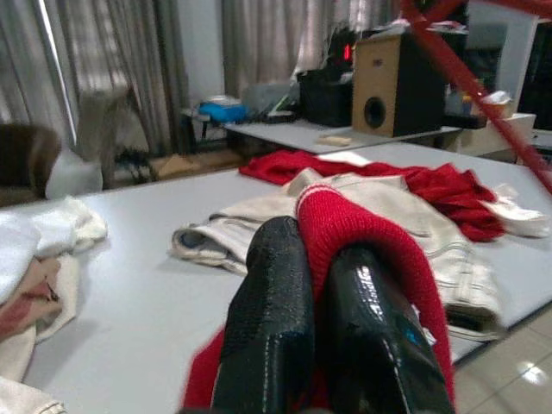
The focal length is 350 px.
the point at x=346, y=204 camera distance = 75 millimetres.
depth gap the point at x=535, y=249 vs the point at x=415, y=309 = 404 millimetres.
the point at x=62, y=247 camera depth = 439 millimetres.
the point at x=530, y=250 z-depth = 471 millimetres.
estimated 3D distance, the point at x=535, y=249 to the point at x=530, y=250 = 9 millimetres.
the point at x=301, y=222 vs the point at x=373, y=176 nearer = The point at x=301, y=222.
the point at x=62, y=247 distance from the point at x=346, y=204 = 464 millimetres.
